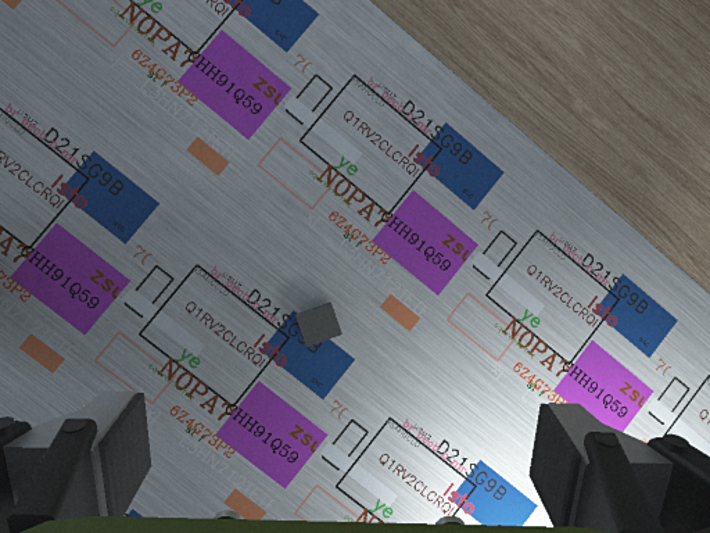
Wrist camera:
range to the spot at 555,290 (cm) = 47.2
the block at 318,324 range from camera (cm) = 42.7
real distance the block at 318,324 to the spot at 533,160 (cm) = 24.7
the spot at 596,11 distance to camera (cm) = 136.2
